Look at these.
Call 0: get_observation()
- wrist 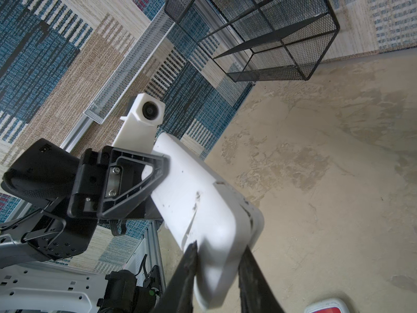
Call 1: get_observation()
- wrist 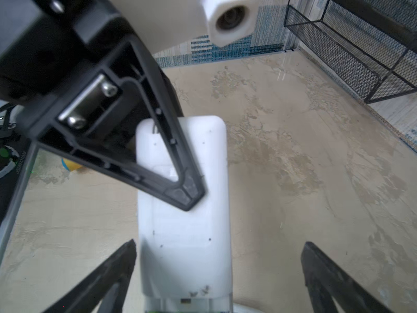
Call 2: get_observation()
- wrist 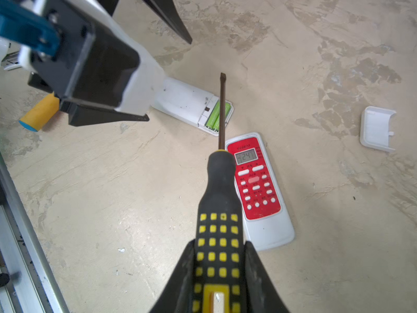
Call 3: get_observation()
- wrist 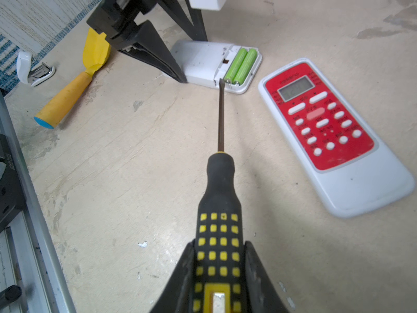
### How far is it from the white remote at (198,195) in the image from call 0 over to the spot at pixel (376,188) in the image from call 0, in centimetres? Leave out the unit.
28.5

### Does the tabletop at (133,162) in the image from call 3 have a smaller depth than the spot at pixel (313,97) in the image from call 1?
Yes

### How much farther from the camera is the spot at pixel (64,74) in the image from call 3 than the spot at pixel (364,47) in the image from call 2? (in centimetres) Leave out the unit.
9.7

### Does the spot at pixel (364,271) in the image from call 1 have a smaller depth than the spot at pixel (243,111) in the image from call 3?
No

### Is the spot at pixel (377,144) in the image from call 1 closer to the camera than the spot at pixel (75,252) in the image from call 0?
No

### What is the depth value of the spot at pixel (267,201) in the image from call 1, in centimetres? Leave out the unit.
28.3

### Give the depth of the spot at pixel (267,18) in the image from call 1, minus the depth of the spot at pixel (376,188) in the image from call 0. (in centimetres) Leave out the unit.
30.5

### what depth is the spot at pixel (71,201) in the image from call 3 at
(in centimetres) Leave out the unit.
22.7

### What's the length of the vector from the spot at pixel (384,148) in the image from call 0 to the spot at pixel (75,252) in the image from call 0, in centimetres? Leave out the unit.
49.2

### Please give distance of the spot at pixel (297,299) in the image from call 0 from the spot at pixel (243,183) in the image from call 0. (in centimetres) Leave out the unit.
24.8

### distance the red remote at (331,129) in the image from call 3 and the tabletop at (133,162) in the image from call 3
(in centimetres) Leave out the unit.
20.2

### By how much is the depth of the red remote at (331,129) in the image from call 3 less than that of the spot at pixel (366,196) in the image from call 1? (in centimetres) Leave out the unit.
15.4

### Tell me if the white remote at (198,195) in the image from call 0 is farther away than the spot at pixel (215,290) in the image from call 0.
Yes

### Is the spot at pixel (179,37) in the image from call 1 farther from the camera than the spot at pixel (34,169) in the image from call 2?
No

